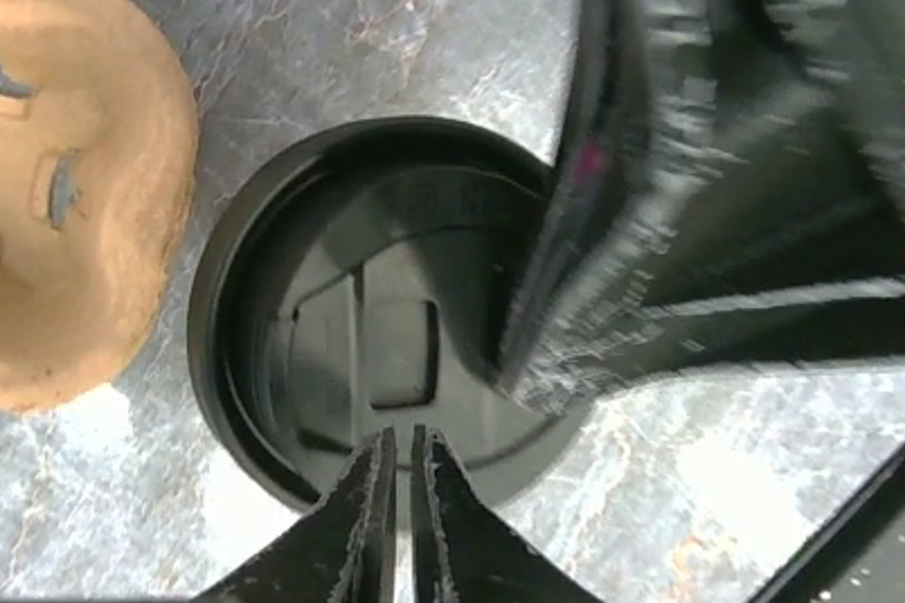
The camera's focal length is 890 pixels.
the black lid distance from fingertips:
0.03 m
